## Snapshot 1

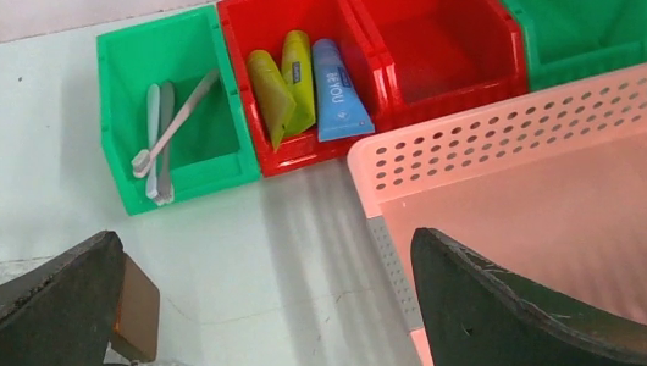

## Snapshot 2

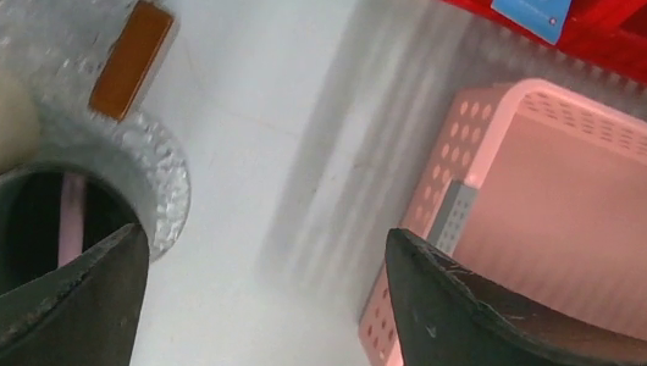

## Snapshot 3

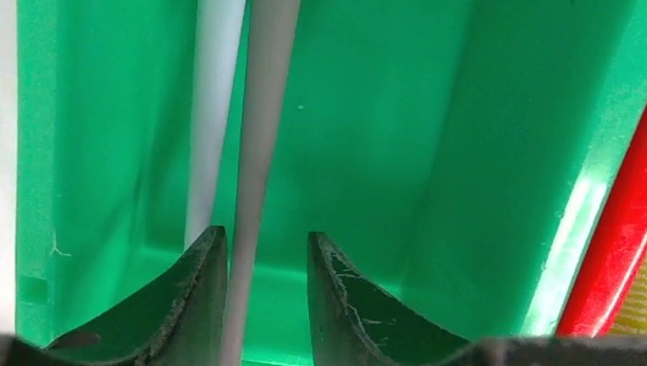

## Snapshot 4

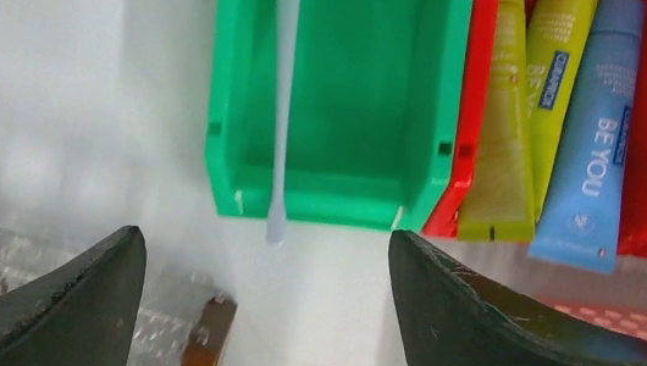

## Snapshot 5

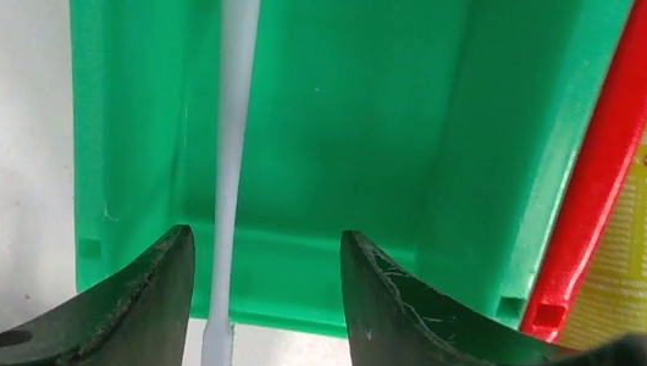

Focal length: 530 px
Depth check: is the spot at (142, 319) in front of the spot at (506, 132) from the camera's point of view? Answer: Yes.
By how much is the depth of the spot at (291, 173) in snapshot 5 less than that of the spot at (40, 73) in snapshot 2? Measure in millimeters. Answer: 90
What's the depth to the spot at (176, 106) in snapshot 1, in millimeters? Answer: 537
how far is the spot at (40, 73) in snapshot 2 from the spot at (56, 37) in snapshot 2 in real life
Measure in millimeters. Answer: 24
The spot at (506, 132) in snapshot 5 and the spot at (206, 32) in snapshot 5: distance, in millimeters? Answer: 110
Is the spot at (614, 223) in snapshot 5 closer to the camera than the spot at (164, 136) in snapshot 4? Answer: Yes.
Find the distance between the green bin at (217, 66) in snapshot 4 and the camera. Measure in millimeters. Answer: 253
